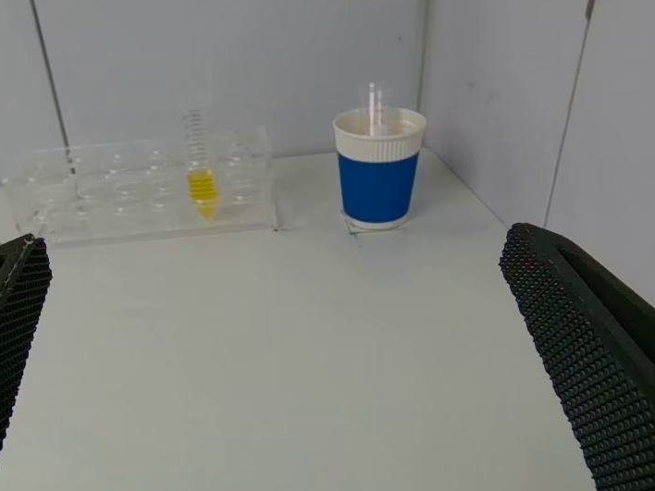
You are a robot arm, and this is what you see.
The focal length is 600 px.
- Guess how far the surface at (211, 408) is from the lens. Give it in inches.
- About 14.2 in from the camera.
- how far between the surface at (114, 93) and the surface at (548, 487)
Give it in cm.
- That's roughly 54.7 cm.
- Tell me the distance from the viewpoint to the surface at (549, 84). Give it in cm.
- It's roughly 47.4 cm from the lens.
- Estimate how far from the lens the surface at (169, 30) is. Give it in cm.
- Around 61.6 cm.
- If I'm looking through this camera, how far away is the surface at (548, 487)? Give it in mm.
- Close to 321 mm.
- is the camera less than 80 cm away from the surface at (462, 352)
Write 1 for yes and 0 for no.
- 1
